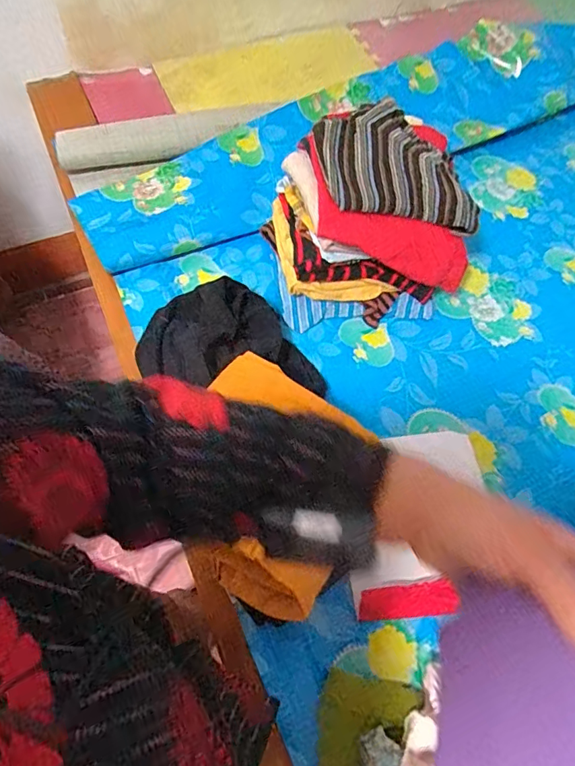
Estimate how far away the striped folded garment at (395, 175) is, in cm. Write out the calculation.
Opposite edges: (313, 127), (475, 231)
Real size ≈ 31.3 cm
Size in pixels = √((475 − 313)² + (231 − 127)²) = 193 px
Focal length ≈ 470 px
Distance = focal length × real size ÷ size in pixels = 470 × 31.3 ÷ 193 = 76.2 cm
